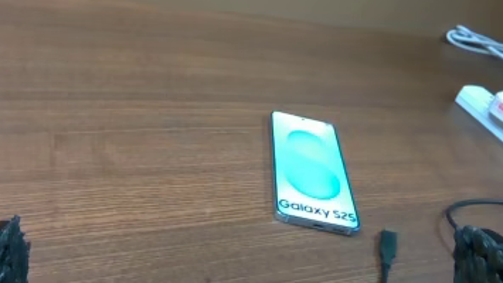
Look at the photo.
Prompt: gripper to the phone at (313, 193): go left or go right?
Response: Right

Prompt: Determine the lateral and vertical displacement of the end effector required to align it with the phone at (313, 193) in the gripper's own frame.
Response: Right 2.1 in and down 6.8 in

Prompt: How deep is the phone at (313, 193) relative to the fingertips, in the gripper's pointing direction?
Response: About 9.0 in

